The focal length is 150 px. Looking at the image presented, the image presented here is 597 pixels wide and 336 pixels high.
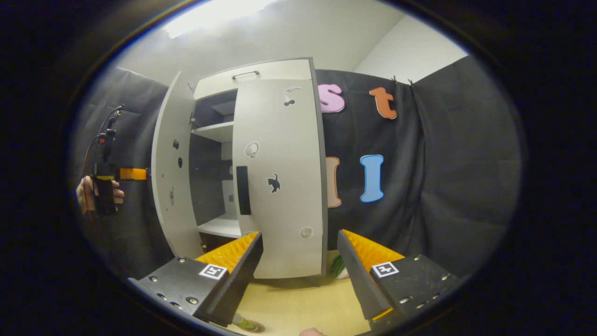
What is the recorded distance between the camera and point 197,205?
0.515m

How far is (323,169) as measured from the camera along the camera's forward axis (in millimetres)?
433

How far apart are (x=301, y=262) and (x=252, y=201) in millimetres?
300

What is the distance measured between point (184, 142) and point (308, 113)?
1.522 ft

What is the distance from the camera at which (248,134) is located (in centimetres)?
41.6

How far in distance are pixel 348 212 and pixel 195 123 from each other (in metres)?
0.939

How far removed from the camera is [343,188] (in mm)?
802

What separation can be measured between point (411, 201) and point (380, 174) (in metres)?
0.352

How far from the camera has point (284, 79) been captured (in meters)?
0.423

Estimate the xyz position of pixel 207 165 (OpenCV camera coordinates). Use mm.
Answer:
(-434, -30, 615)

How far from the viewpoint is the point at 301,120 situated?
16.74 inches

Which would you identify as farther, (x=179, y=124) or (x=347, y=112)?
(x=347, y=112)

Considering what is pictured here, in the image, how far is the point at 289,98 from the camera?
42.4cm

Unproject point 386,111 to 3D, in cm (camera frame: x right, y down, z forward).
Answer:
(56.4, -43.6, 77.3)

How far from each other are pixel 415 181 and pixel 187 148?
1257mm

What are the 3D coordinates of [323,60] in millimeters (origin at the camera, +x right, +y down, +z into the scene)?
(356, -1847, 1612)

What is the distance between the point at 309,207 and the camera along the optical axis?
0.431 m

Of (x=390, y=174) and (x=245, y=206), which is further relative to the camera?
(x=390, y=174)

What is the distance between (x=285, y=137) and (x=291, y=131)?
1.13 inches

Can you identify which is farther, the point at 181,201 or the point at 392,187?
the point at 392,187

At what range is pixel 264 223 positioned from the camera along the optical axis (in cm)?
42.5
